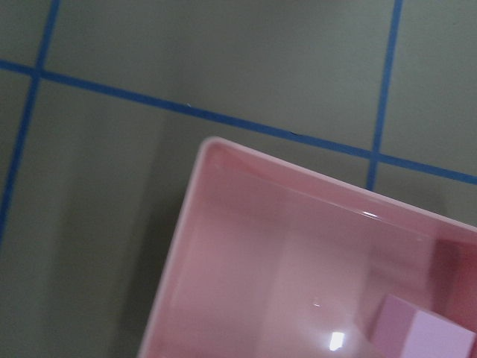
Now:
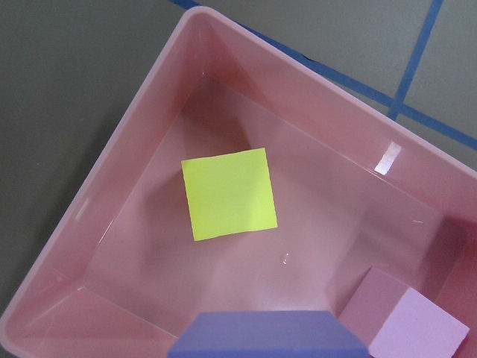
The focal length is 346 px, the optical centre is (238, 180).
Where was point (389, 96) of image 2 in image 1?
[367, 150]
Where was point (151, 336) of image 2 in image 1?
out of view
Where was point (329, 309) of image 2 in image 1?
[362, 336]
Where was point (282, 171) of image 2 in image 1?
[295, 230]
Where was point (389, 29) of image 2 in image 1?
[354, 98]
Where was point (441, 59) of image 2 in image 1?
[402, 111]
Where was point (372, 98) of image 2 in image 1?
[354, 155]
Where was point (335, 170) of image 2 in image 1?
[338, 220]
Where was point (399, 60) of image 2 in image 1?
[369, 120]
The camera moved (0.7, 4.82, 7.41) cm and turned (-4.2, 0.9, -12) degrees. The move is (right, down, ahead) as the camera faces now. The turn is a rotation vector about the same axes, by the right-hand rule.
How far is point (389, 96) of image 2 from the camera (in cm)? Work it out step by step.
Same point in image 1: (367, 150)
Lens distortion: small
With the camera's turn undone = (367, 150) rotated by (4.2, -0.9, 12) degrees = (368, 152)
Disparity in y = 152 - 96 = 56 px
Pixels from centre = 152 - 180 = -28 px
Depth = (focal length * move down - pixels from centre * move ahead) / disparity = (346 * 4.82 - (-28) * 7.41) / 56 = (1667.72 - (-207.48)) / 56 = 1875.2 / 56 = 33.5 cm
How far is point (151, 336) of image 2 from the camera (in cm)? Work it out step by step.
Same point in image 1: out of view, so can't triangulate
Depth ≈ 29.5 cm
